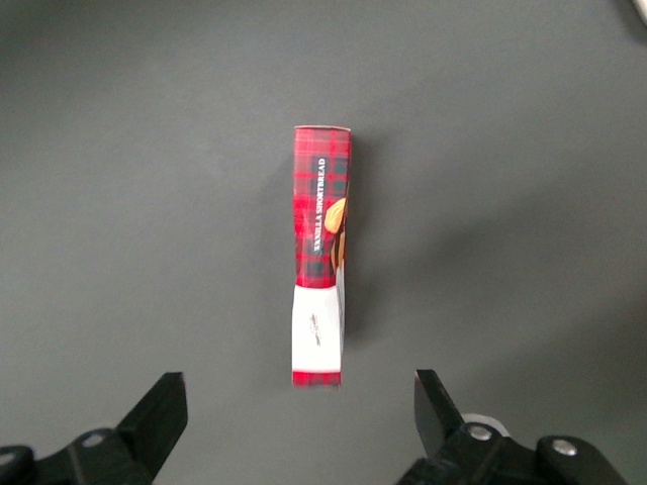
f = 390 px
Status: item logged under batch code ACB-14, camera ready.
Which would the camera see as farther away: the surface at x=493, y=341 or the surface at x=515, y=449? -> the surface at x=493, y=341
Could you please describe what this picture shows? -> A narrow red plaid and white box of vanilla shortbread lies on a plain grey surface, with two black gripper fingers visible at the bottom edge.
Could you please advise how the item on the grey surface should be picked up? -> Grip it gently across its narrow sides near the middle, so the carton and its contents aren't crushed.
From this vantage point, how far off is the red cookie box at pixel x=321, y=253? Write numbers in words. -> twenty-nine centimetres
depth of the surface at x=516, y=16
Write numbers in words. -> thirty-five centimetres
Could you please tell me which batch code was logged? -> Batch code ACB-14.
